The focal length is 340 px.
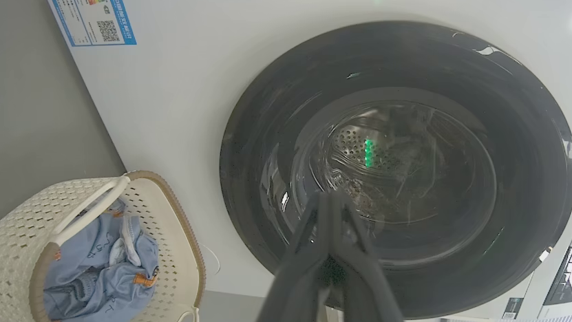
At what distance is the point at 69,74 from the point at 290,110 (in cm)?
31.8

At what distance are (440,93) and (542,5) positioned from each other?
0.130 meters

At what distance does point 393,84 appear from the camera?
1.205ft

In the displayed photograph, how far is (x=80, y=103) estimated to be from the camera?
1.697ft

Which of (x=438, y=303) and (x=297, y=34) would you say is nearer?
(x=297, y=34)

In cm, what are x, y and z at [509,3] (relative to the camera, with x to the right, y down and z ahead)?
(21.9, -15.5, 29.7)

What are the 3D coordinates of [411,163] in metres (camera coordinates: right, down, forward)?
(0.187, 0.005, 0.490)

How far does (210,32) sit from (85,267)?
0.326 m

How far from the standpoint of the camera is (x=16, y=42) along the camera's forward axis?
0.427 meters

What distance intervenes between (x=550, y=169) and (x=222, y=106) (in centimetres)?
40.2

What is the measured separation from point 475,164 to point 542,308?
32.1 cm

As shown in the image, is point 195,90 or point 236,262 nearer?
point 195,90

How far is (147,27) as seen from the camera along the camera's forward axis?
416 millimetres

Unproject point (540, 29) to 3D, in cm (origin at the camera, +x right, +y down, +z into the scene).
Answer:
(25.5, -13.3, 30.0)

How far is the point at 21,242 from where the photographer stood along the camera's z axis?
37.5 centimetres

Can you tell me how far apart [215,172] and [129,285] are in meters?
0.181

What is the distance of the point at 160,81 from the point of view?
0.457 meters

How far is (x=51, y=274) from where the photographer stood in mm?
435

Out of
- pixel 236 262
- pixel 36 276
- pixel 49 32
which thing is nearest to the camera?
pixel 36 276

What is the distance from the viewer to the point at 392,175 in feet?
1.691

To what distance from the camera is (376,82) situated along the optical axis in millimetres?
366

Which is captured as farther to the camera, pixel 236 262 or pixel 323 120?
pixel 236 262

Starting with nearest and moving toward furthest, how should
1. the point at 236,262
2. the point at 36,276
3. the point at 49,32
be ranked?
the point at 36,276 < the point at 49,32 < the point at 236,262
